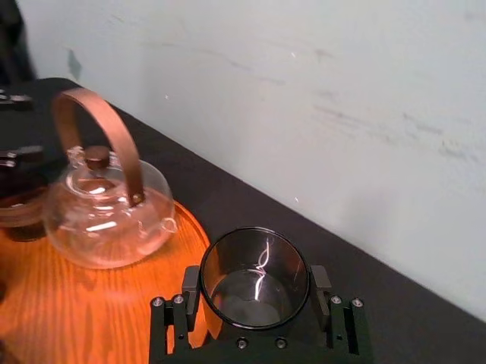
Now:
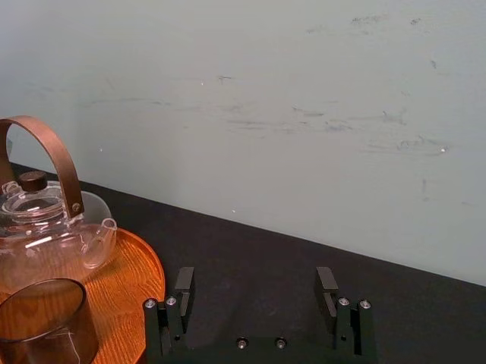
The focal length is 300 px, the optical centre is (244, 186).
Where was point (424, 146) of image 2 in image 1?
out of view
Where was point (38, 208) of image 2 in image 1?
[101, 190]
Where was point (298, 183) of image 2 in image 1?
[381, 197]
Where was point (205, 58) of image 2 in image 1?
[304, 22]
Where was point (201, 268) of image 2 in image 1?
hidden
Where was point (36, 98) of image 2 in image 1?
[106, 25]
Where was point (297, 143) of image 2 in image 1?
[394, 156]
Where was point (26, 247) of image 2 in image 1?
[88, 230]
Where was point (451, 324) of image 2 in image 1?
out of view
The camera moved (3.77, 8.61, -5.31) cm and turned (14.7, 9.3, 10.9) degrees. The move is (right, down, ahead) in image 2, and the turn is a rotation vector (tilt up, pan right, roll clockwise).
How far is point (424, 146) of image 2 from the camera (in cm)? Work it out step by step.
Match in image 1: out of view, so can't triangulate
Depth by eye ≈ 33.9 cm
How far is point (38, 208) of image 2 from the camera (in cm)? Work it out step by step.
Match in image 1: (101, 190)
Lens distortion: small
Corrected for the turn = (101, 190) rotated by (-14.7, -9.3, -10.9) degrees = (38, 310)
Shift in y = 310 − 208 = 102 px
Pixels from centre = 310 − 186 = 124 px
Depth = (focal length × move down − pixels from centre × move ahead) ÷ shift = (300 × 8.61 − 124 × (-5.31)) ÷ 102 = (2583 − (-658.44)) ÷ 102 = 3241.44 ÷ 102 = 31.8 cm
